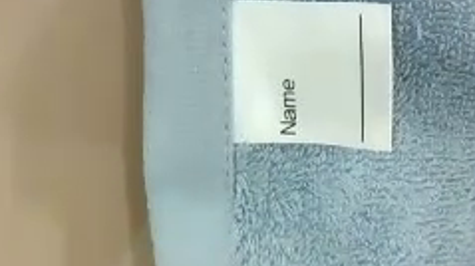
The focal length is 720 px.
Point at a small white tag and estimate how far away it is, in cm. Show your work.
Position in the image: (311, 60)
Edge pixels: (233, 72), (392, 77)
Apparent size = sqrt((392 - 233)**2 + (77 - 72)**2) = 159 px
Real size ~ 3.4 cm
Depth = focal length * real size / apparent size = 720 * 3.4 / 159 = 15.4 cm
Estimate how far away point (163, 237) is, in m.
0.159
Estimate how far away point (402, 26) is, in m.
0.150
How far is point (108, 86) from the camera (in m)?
0.150
